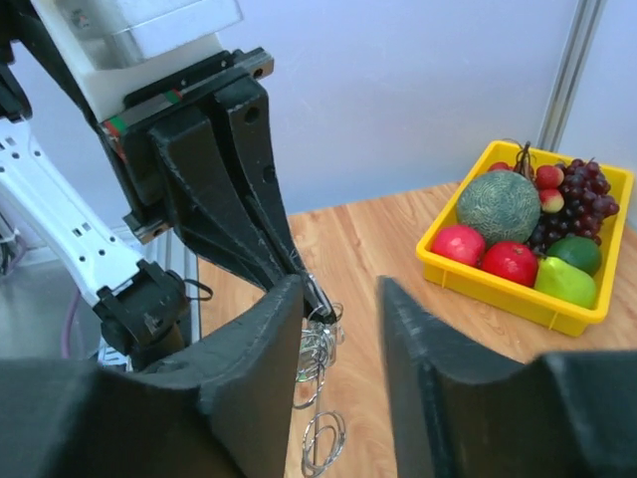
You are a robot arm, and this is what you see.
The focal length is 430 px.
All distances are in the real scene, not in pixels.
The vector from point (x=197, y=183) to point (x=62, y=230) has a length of 32.2 cm.
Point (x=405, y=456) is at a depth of 10.1 cm.
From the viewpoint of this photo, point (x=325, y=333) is 21.9 cm away.
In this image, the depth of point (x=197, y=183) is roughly 17.9 cm.
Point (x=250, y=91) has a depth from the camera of 17.6 cm.
